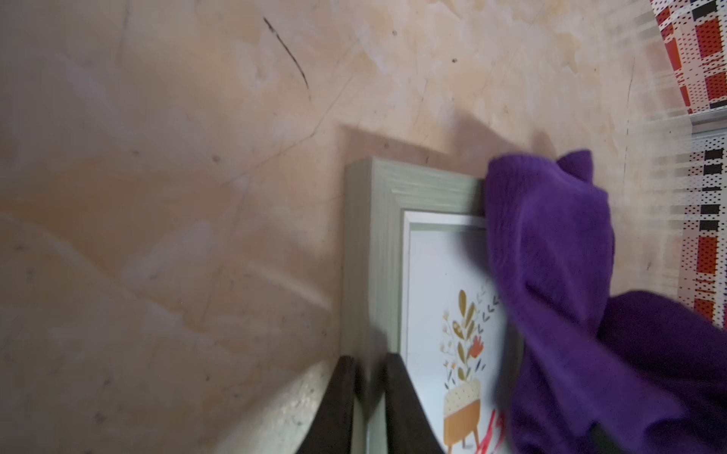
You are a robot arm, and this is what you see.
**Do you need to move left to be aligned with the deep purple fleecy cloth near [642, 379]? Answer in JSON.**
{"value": false}

